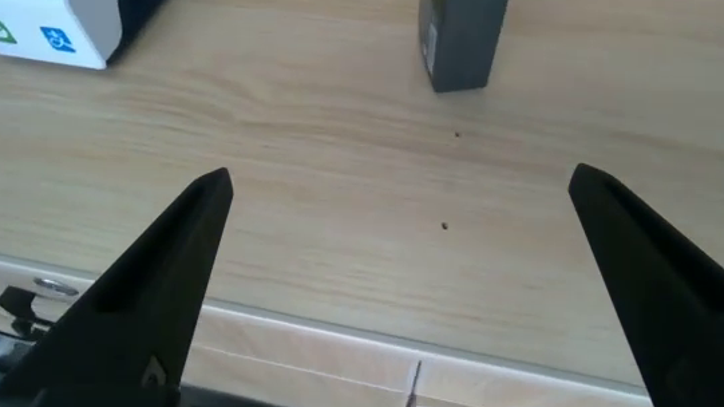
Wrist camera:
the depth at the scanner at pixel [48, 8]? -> Estimated at 25.2 centimetres.
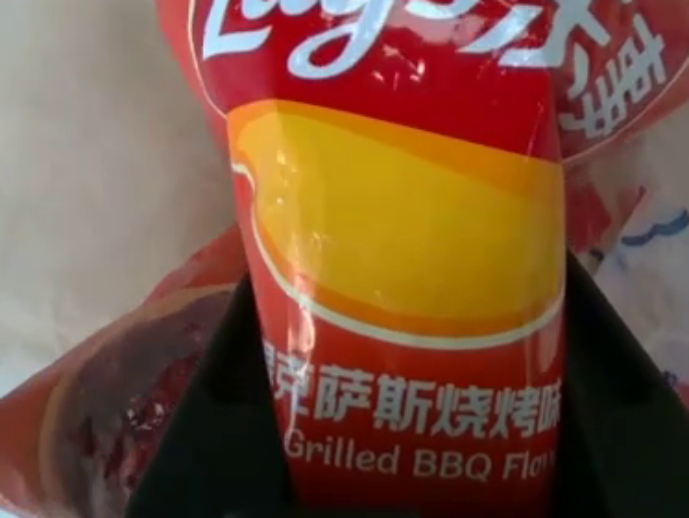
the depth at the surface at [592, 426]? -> Estimated at 7.3 centimetres.
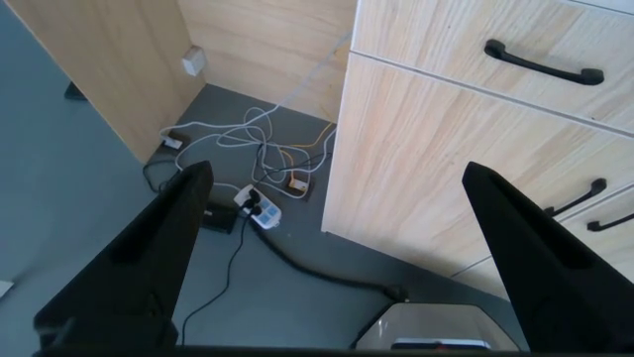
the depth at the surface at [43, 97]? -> Estimated at 124.9 centimetres.
